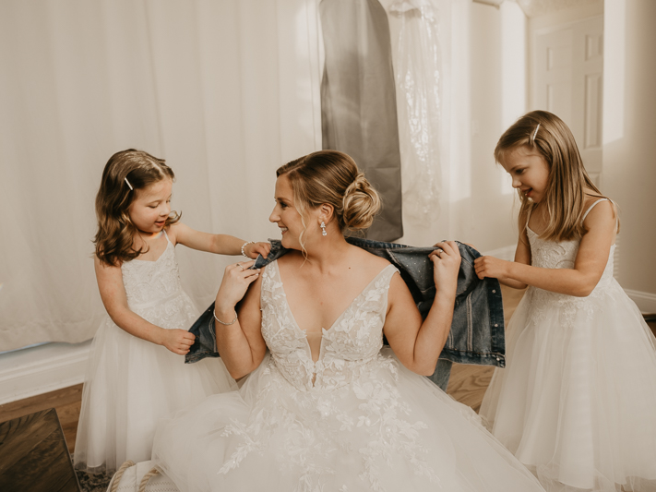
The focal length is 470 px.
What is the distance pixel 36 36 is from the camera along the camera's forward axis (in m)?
2.36

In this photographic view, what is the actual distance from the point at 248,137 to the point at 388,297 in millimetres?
1988

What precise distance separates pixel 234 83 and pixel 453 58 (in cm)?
228

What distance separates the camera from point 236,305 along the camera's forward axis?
1461 millimetres

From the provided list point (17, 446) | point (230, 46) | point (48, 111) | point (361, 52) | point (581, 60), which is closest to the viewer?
point (17, 446)

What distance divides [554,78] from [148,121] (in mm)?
4066

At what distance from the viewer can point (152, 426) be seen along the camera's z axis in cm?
168

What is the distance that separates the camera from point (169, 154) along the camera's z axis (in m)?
2.76

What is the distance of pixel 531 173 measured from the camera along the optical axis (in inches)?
65.8

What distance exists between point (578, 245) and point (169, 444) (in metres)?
1.48

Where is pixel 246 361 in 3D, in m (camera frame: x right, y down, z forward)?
(-0.25, 0.35, 1.44)

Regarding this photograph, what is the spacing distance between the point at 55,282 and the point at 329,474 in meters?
2.05

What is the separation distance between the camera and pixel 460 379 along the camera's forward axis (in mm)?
2559

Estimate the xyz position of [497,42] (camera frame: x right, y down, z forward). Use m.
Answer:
(1.74, -2.08, 4.88)

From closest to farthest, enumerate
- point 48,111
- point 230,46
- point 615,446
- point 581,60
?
point 615,446 < point 48,111 < point 230,46 < point 581,60

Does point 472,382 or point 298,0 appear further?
point 298,0

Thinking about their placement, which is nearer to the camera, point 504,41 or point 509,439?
point 509,439

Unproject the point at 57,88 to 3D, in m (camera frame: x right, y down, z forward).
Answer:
(-1.40, -0.82, 2.42)

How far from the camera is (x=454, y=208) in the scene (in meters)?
4.46

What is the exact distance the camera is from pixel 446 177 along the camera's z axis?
428cm

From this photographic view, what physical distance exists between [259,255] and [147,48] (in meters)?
1.81

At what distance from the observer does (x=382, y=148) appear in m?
3.73

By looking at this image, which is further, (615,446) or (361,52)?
(361,52)
